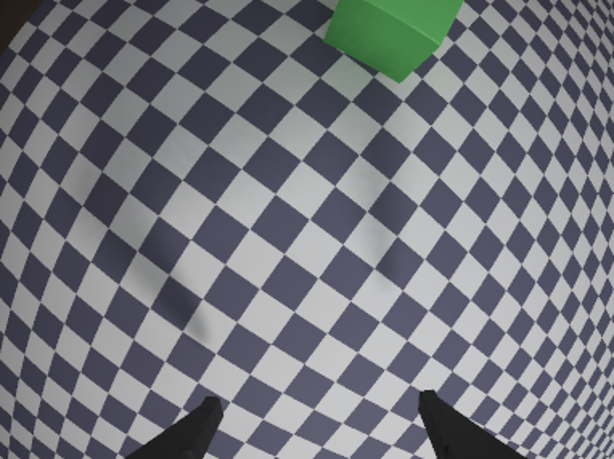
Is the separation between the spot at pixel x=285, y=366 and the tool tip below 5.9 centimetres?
Yes
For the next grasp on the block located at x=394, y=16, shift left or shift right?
right
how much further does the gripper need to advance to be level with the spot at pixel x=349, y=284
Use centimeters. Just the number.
4
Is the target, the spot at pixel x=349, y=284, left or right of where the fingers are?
right
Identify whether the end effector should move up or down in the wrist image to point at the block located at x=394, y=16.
up
